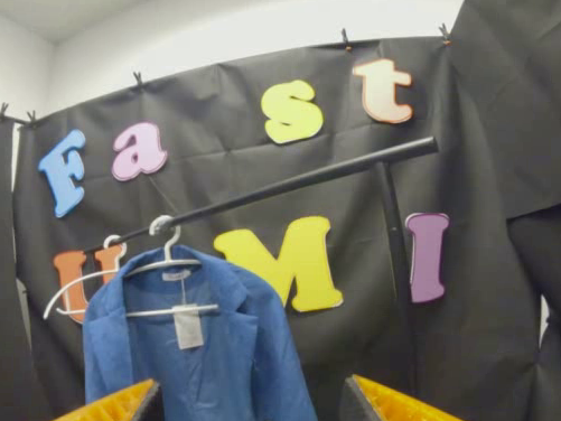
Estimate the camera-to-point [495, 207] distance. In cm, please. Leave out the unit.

108.7

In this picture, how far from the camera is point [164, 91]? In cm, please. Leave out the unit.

128.0

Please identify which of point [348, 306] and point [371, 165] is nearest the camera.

point [371, 165]

